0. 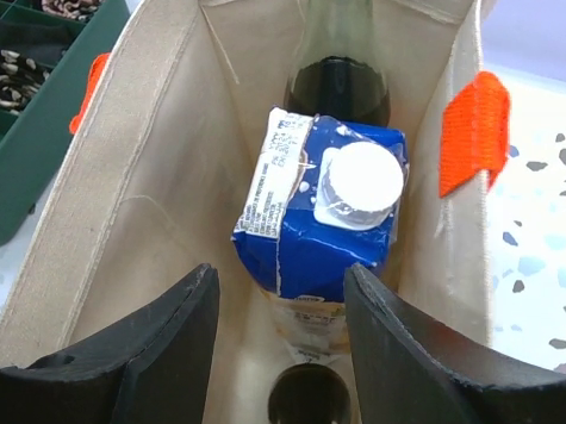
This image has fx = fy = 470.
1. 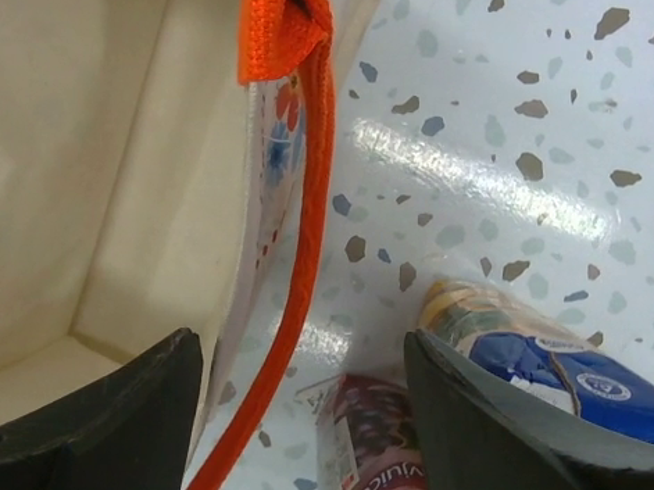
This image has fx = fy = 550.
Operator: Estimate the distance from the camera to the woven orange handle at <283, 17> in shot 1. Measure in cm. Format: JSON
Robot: {"answer_cm": 13.3}
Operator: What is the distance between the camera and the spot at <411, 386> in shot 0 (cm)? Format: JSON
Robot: {"answer_cm": 7.4}
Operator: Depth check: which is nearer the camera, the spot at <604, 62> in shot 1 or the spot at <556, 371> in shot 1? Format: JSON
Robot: {"answer": "spot at <556, 371> in shot 1"}
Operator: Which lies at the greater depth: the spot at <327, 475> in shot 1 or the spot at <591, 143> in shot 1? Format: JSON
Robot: {"answer": "spot at <591, 143> in shot 1"}
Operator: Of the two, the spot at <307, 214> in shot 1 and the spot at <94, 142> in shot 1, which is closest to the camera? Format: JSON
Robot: {"answer": "spot at <307, 214> in shot 1"}
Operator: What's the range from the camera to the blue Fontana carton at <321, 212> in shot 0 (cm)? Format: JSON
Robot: {"answer_cm": 18.0}
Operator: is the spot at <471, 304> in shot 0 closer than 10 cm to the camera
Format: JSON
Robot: {"answer": false}
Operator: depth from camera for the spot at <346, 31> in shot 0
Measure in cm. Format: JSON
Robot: {"answer_cm": 20.5}
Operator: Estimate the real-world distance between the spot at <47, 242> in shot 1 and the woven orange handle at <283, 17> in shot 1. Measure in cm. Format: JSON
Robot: {"answer_cm": 24.7}
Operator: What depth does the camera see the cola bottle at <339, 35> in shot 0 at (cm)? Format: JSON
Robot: {"answer_cm": 20.8}
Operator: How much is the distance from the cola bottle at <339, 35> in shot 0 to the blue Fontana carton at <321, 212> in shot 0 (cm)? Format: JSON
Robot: {"answer_cm": 8.4}
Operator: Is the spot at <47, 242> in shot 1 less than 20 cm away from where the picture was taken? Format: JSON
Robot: {"answer": false}
